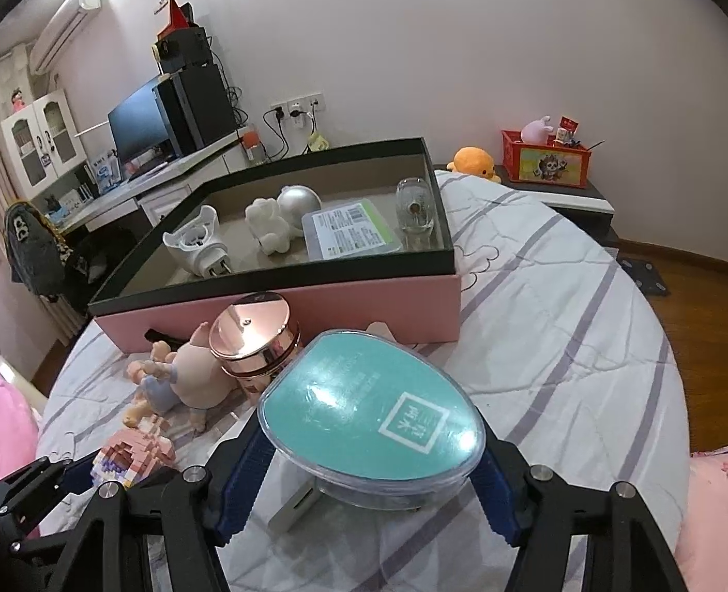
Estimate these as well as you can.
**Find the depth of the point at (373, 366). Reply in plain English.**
From the lens, the point at (373, 366) is about 4.0 inches away.

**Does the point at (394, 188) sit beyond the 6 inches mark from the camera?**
Yes

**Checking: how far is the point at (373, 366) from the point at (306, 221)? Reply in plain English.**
The distance from the point at (373, 366) to the point at (306, 221) is 6.6 inches.

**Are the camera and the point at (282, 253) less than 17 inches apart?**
Yes

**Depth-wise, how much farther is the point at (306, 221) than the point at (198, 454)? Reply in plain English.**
The offset in depth of the point at (306, 221) relative to the point at (198, 454) is 3.8 inches.

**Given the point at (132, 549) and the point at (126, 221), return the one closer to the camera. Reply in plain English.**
Between the point at (132, 549) and the point at (126, 221), the one closer to the camera is the point at (132, 549).

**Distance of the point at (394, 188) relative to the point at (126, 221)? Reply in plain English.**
A string stretched from the point at (126, 221) to the point at (394, 188) would measure 81.6 inches.

